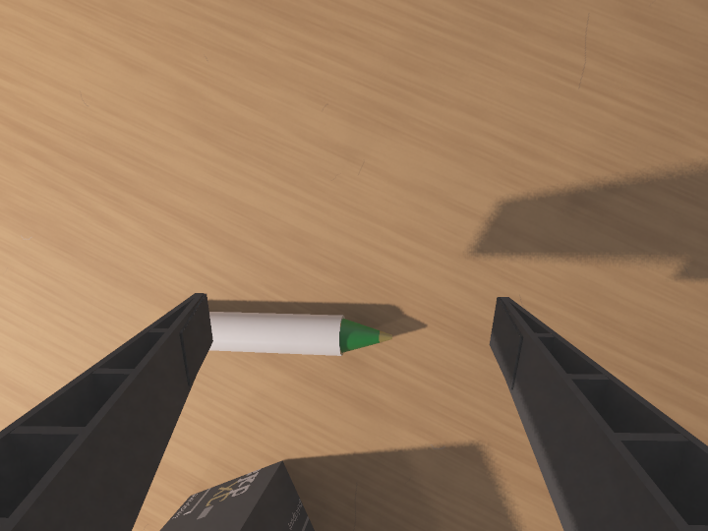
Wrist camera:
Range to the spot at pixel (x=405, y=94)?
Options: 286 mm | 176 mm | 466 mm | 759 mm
176 mm
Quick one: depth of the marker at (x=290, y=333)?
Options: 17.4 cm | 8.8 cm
17.4 cm
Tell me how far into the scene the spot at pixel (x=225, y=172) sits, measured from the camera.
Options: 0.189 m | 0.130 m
0.189 m
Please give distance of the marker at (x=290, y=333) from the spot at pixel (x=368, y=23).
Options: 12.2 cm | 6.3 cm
12.2 cm
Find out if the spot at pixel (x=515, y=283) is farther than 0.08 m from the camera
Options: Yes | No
Yes
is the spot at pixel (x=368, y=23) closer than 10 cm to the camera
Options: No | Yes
No
